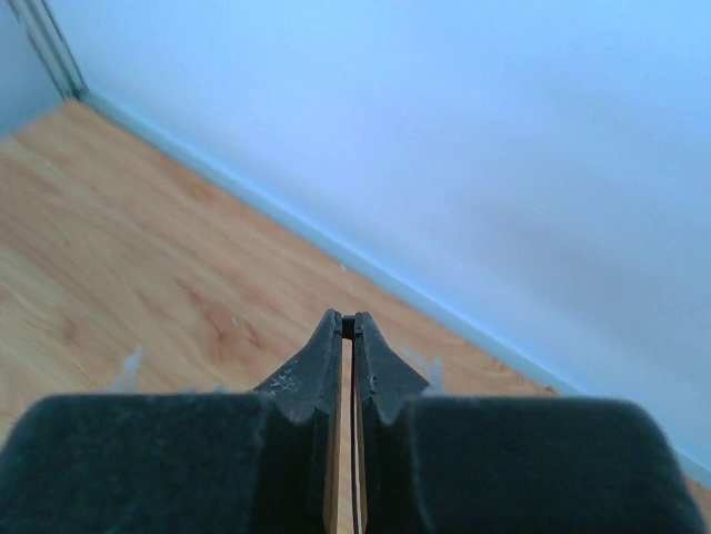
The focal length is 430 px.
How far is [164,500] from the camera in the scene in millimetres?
30

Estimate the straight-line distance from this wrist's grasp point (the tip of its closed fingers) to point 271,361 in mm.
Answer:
326

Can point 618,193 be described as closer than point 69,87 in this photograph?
Yes

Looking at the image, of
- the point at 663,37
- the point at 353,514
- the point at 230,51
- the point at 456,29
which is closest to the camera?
the point at 663,37

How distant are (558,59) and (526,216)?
0.129 m

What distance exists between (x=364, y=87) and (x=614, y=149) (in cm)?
19.2

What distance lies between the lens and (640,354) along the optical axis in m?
0.390

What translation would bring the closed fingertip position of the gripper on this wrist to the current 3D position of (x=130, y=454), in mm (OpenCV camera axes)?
(-10, -6, -118)

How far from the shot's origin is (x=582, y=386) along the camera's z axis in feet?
1.552

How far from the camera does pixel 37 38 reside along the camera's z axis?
577 millimetres

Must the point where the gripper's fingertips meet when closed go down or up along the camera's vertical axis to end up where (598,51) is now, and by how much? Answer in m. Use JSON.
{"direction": "up", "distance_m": 0.140}

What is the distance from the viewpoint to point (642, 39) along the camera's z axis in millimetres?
228

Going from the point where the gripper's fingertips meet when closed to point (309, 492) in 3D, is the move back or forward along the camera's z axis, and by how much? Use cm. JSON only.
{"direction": "back", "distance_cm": 9.3}

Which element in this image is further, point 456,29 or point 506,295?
point 506,295

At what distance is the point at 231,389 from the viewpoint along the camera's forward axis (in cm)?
43.5

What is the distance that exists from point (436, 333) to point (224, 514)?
0.474m

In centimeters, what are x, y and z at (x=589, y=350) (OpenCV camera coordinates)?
(23.6, 8.6, 42.7)

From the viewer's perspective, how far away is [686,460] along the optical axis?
1.480 feet

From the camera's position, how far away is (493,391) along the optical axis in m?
0.462

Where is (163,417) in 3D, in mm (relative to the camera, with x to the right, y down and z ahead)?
(-15, 12, 33)

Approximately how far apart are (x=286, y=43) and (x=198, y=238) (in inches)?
10.01

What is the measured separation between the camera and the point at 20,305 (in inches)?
18.00

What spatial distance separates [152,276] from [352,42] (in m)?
0.333

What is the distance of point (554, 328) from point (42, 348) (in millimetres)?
521

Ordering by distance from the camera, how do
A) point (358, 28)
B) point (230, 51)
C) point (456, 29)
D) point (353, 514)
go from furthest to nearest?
point (230, 51) > point (353, 514) > point (358, 28) > point (456, 29)

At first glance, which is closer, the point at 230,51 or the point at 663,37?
the point at 663,37

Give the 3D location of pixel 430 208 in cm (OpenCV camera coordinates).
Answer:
(7.5, -5.3, 41.3)
